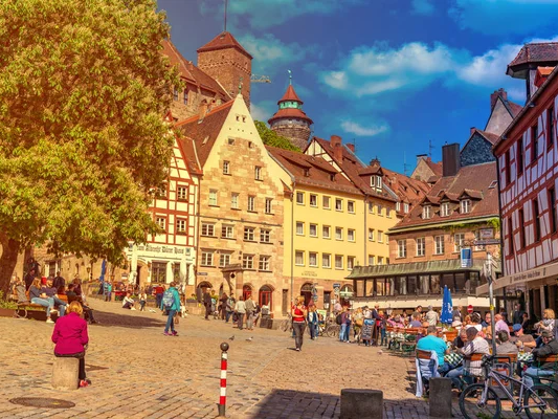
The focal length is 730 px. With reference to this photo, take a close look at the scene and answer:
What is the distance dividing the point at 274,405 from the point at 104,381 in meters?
3.03

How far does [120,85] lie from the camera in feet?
82.0

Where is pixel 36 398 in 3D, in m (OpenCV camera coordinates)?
(-3.32, 2.59, 10.07)

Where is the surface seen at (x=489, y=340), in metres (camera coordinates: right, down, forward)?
(5.47, 3.41, 19.02)

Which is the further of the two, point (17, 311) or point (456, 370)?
point (17, 311)

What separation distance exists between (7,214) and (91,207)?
8.24 feet

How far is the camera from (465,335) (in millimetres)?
15376

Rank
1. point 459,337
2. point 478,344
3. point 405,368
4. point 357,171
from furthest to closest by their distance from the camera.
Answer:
point 357,171, point 405,368, point 459,337, point 478,344

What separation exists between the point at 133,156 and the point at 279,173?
37.4 metres

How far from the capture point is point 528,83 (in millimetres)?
32227

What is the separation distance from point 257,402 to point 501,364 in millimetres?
3972

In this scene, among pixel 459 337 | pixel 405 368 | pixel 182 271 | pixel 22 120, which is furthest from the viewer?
pixel 182 271

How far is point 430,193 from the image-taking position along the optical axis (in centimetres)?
5881

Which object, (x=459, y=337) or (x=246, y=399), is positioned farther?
(x=459, y=337)

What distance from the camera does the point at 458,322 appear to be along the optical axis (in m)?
23.2

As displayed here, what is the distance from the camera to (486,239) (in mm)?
28219

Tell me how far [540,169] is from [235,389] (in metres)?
17.7

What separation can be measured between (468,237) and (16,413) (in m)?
47.8

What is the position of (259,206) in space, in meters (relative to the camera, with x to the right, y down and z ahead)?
(-1.61, -0.21, 59.55)

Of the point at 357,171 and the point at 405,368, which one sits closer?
the point at 405,368

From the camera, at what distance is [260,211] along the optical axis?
195 ft

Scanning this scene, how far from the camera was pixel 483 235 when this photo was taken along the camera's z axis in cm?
2705

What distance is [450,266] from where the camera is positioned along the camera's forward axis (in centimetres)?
4838
